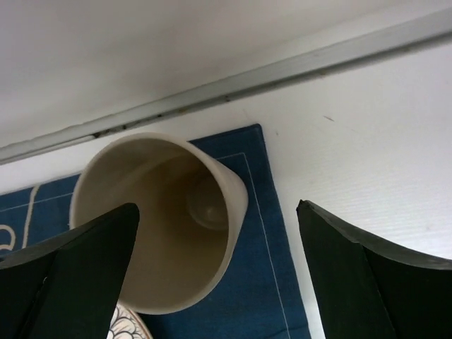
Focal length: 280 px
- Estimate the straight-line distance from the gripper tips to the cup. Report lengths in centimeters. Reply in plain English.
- Approximately 11.6 cm.
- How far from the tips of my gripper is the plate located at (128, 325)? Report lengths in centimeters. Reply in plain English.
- About 19.1 cm.
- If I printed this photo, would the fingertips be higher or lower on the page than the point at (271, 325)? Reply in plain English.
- In the photo, the fingertips appear higher than the point at (271, 325).
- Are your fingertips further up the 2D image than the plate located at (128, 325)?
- Yes.
